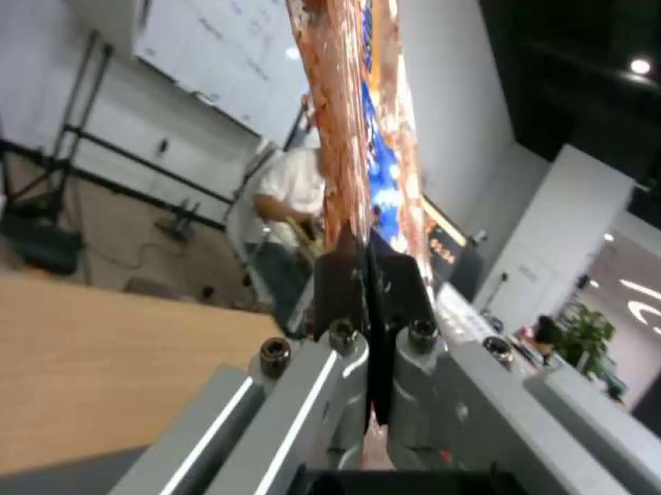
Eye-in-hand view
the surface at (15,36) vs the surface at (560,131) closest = surface at (15,36)
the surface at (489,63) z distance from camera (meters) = 4.6
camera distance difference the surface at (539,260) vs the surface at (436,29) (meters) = 1.3
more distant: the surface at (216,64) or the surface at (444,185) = surface at (444,185)
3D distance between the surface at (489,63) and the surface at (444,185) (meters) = 1.4
